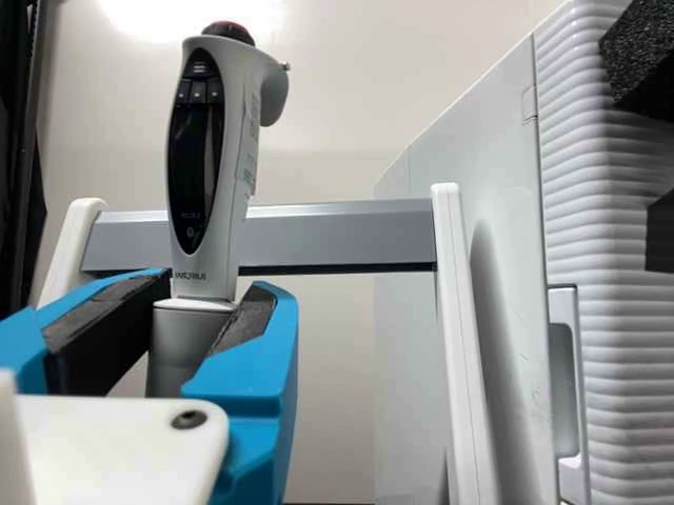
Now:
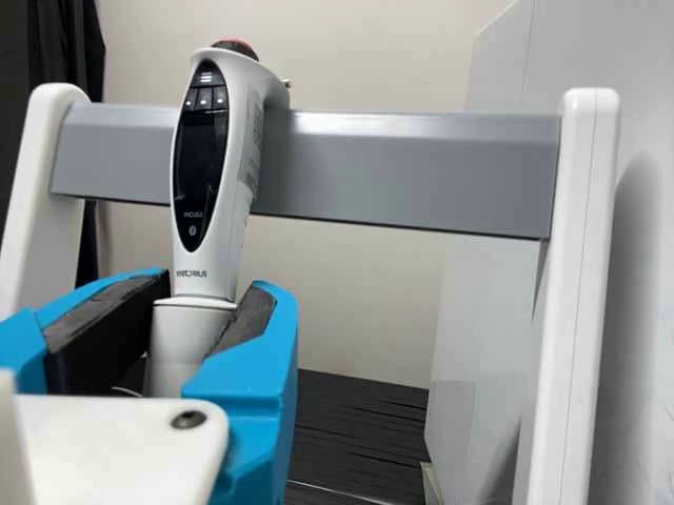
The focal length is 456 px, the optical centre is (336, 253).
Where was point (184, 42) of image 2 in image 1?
[127, 208]
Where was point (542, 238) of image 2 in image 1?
[432, 264]
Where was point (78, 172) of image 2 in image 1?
[105, 254]
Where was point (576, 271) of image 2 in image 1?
[454, 278]
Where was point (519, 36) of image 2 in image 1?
[402, 178]
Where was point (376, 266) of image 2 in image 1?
[311, 392]
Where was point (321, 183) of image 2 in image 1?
[291, 244]
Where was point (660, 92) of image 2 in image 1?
[481, 185]
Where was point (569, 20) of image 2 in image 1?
[429, 162]
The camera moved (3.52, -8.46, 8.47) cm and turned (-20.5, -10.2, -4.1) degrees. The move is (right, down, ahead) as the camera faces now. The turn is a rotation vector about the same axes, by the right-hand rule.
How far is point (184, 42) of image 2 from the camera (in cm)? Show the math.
Match in image 1: (127, 208)
Lens distortion: small
With the camera's turn undone = (127, 208) rotated by (20.5, 10.2, 4.1) degrees = (212, 25)
Shift in x = 212 - 184 = 28 px
Pixels from centre = 212 - 336 = -124 px
Depth = (focal length * move right - pixels from centre * move ahead) / shift = (456 * 3.52 - (-124) * 8.47) / 28 = (1605.12 - (-1050.28)) / 28 = 2655.4 / 28 = 94.8 cm
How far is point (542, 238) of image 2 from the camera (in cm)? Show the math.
Match in image 1: (432, 264)
Lens distortion: small
With the camera's turn undone = (432, 264) rotated by (20.5, 10.2, 4.1) degrees = (535, 101)
Shift in y = 101 - 238 = -137 px
Pixels from centre = 101 - 253 = -152 px
Depth = (focal length * move down - pixels from centre * move ahead) / shift = (456 * (-8.46) - (-152) * 8.47) / (-137) = (-3857.76 - (-1287.44)) / (-137) = -2570.32 / (-137) = 18.8 cm
